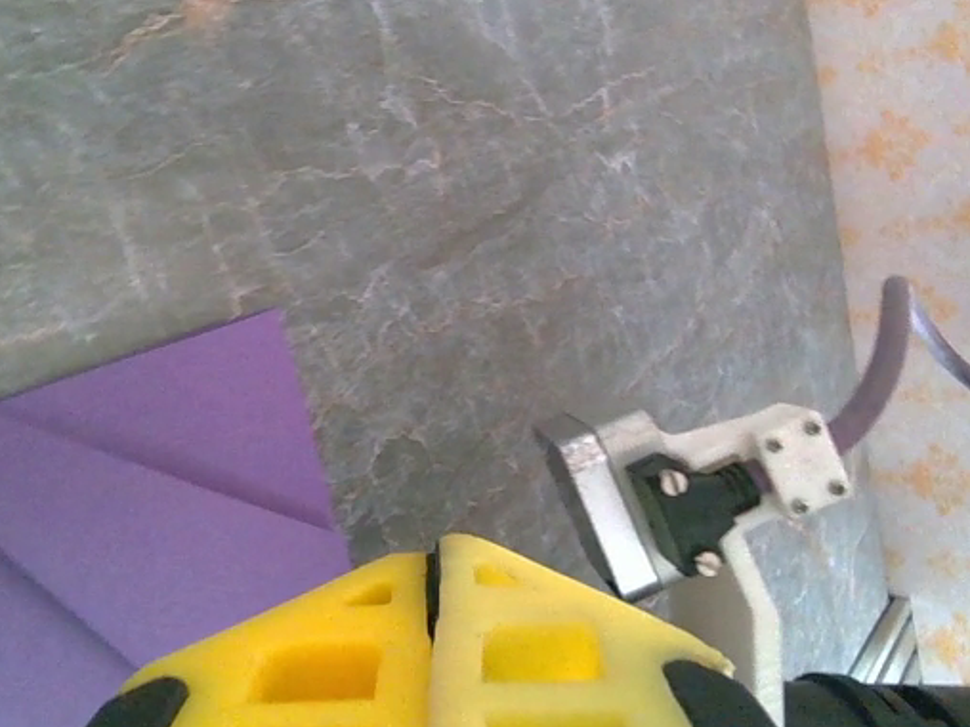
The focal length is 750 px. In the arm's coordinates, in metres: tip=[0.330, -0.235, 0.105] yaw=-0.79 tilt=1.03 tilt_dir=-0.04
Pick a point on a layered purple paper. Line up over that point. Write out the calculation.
Layered purple paper: at (161, 560)
Spot straight below the gripper: (105, 528)
Gap right in the image ≈ 0.013 m
Gap up in the image ≈ -0.007 m
Image right, in the arm's axes = (cos(yaw), sin(yaw)) = (cos(-0.79), sin(-0.79)) = (0.704, -0.710)
Image up, in the arm's axes = (-sin(yaw), cos(yaw)) = (0.710, 0.704)
Move = gap right · image right + gap up · image up = 0.013 · (0.704, -0.710) + (-0.007) · (0.710, 0.704) = (0.004, -0.014) m
Goal = tip + move = (0.330, -0.235) + (0.004, -0.014) = (0.334, -0.249) m
Length of the move = √(0.004² + (-0.014)²) = 0.015 m
Already lined up (within 0.02 m)? 0.015 < 0.02, so yes
